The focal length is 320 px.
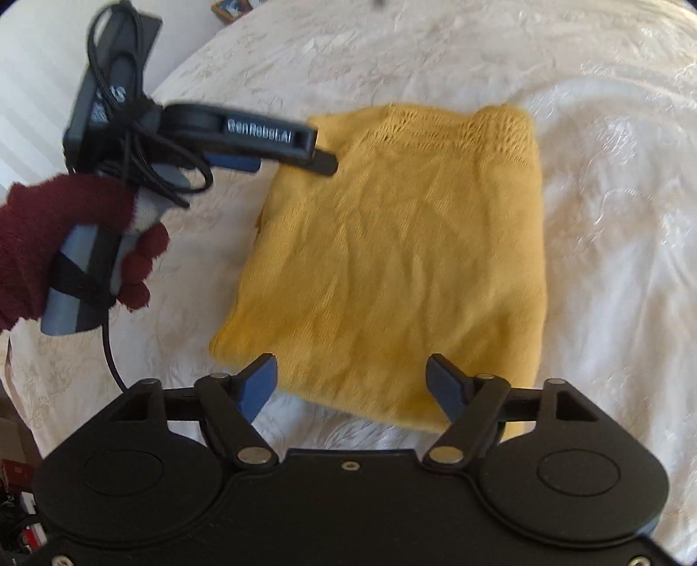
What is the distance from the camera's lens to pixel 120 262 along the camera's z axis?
0.15 m

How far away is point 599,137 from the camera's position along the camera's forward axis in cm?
18.4

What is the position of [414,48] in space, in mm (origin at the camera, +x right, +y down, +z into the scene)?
(76, -298, 323)

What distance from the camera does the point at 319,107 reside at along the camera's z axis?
0.31 metres

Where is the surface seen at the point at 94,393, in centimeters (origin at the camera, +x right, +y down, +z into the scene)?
(-27.4, 11.4, 24.8)

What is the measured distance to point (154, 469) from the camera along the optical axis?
1.79 inches

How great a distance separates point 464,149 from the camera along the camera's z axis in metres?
0.20

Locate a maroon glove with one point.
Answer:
(57, 244)

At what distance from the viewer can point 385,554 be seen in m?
0.03

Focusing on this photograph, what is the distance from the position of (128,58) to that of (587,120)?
0.32m

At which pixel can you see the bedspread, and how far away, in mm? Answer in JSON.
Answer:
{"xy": [610, 218], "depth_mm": 161}

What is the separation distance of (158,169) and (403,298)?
15.3 cm

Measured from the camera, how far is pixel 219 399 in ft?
0.25

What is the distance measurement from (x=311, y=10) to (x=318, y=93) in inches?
20.72

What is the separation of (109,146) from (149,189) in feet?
0.11

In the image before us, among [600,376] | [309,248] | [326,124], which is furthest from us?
[326,124]

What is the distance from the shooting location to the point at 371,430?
0.17 m

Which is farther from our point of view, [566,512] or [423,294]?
[423,294]
